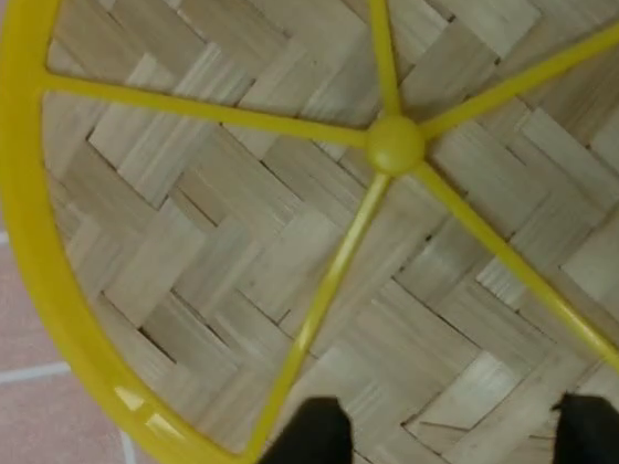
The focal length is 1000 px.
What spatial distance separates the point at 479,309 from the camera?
24.1cm

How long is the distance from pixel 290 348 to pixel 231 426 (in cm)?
3.0

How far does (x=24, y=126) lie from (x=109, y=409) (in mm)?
78

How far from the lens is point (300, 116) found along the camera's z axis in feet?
0.795

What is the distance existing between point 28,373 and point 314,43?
0.131 metres

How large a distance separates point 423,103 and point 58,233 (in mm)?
103

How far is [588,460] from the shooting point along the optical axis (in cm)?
9.5

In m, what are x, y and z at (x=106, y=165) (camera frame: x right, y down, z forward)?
(-0.051, -0.017, 0.262)

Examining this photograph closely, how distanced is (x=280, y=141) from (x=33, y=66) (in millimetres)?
70

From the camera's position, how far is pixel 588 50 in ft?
0.749

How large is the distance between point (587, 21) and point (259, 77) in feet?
0.261

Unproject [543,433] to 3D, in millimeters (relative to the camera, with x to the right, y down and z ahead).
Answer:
(59, 52, 250)

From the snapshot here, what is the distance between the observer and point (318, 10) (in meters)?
0.239

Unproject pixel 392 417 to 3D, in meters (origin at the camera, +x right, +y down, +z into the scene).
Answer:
(0.021, 0.047, 0.255)

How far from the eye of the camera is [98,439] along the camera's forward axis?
0.295 meters

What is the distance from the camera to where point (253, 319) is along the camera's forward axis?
0.841ft

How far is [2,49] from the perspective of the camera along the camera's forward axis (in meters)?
0.269

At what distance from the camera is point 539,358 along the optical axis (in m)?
0.243
